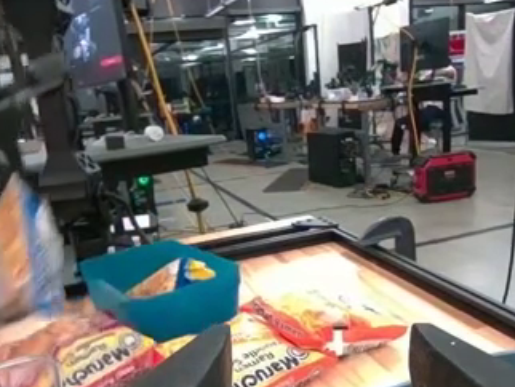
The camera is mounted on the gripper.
forward distance from the fingertips along the gripper's axis to the small blue bin at (170, 315) ... 36.8 cm
fingertip-to-packet at (16, 258) distance ... 40.4 cm
the small blue bin at (170, 315) lateral displacement from the fingertips ... Left 12.0 cm
